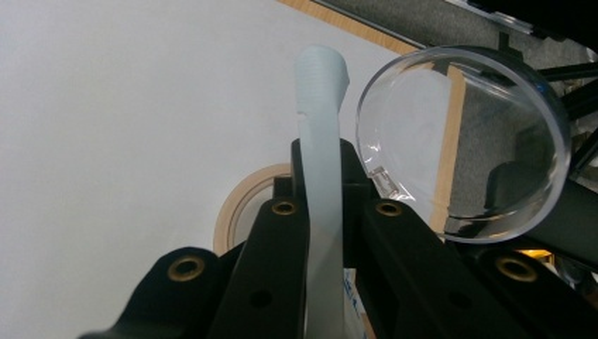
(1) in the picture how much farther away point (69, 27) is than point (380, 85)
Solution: ~13.3 centimetres.
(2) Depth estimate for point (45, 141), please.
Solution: ~22.6 centimetres.
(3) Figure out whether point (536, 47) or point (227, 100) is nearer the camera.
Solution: Point (227, 100).
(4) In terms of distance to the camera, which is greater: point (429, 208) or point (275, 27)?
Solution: Point (275, 27).
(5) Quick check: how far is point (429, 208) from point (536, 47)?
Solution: ~164.8 centimetres.
